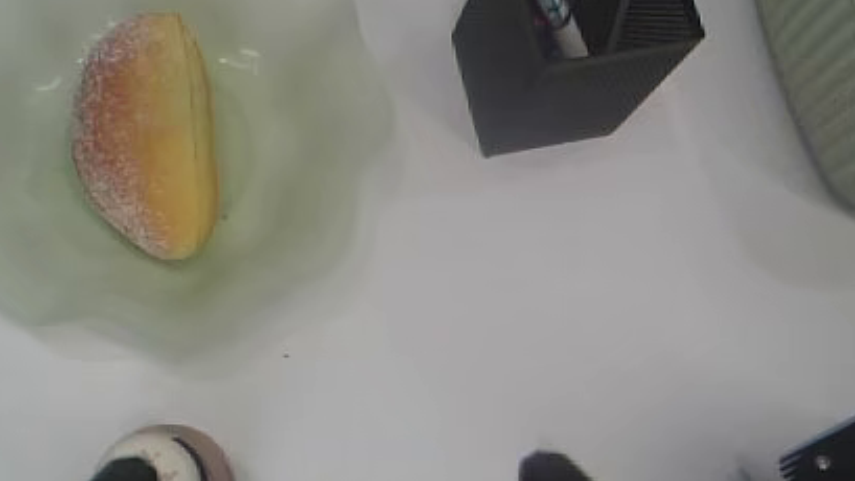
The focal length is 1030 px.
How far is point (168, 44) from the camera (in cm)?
46.7
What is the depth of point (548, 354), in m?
0.503
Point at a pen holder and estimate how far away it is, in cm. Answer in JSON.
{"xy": [532, 95], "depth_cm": 45.5}
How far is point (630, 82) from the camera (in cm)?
46.3
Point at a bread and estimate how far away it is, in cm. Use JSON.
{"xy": [141, 145], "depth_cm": 44.9}
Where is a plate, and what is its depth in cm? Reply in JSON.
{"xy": [3, 42], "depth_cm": 49.0}
